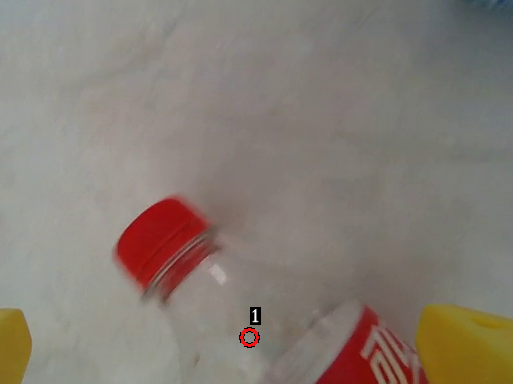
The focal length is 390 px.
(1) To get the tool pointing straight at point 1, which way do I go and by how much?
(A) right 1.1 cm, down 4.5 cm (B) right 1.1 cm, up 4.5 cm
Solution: A
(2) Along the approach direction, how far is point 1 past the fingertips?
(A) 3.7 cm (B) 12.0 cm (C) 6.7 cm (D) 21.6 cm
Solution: A
